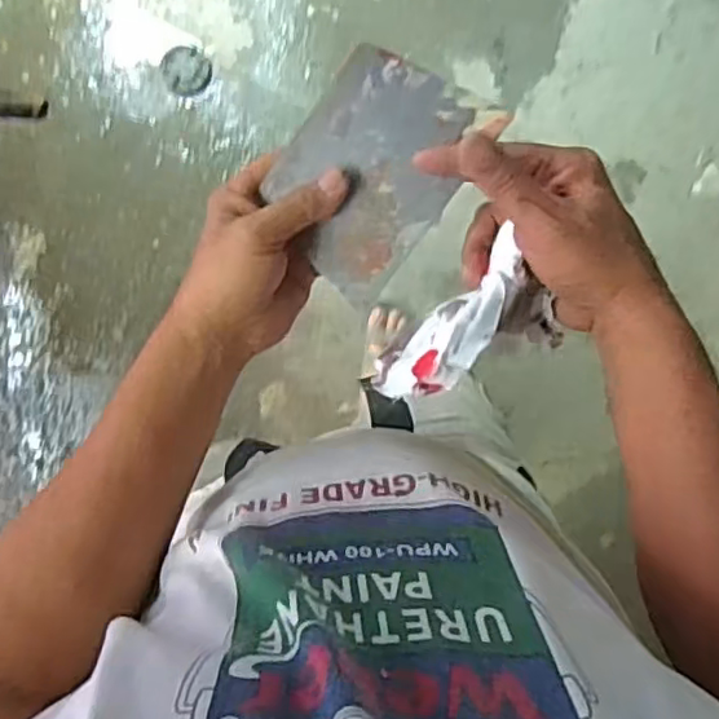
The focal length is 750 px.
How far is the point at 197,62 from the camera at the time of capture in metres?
1.376

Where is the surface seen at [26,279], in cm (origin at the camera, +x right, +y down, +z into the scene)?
(-60.6, -14.5, 137.0)

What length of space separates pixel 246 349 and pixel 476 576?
0.671ft

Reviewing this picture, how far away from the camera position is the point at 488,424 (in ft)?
2.421

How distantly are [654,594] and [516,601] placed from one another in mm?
155

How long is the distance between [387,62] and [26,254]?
1.121 metres

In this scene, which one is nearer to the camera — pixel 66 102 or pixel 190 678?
pixel 190 678

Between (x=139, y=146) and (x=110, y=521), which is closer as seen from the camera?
(x=110, y=521)

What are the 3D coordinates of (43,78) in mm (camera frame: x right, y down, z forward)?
(-576, -513, 1372)

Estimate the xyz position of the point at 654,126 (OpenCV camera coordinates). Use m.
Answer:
(0.557, -0.440, 1.418)

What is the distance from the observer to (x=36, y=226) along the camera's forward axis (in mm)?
1372

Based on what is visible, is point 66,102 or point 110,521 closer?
point 110,521

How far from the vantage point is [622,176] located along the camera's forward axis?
1.427 m

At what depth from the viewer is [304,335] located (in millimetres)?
1396

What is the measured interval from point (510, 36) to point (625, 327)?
1163 mm

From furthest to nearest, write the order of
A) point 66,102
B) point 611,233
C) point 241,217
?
point 66,102 → point 241,217 → point 611,233

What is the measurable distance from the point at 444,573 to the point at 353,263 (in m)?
0.204

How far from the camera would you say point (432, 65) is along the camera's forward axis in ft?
4.453

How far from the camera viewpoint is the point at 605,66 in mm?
1410

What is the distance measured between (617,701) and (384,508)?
15.3cm

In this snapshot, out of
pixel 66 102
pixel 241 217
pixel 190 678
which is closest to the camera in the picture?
pixel 190 678

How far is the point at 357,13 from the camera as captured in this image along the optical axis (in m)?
1.391

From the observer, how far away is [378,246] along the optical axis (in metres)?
0.460
